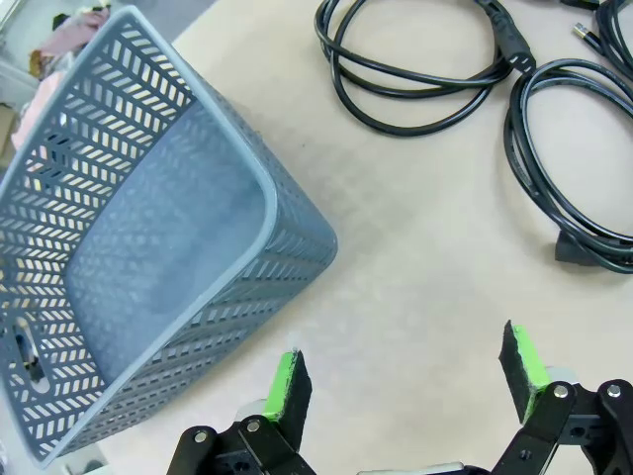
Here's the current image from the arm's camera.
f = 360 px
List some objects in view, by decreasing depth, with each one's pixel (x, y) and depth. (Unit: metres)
1. pink cloth: [76, 32]; 1.911 m
2. pink cloth: [46, 88]; 1.604 m
3. blue plastic basket: [146, 231]; 0.309 m
4. black power cable: [512, 50]; 0.189 m
5. black power cable: [582, 240]; 0.173 m

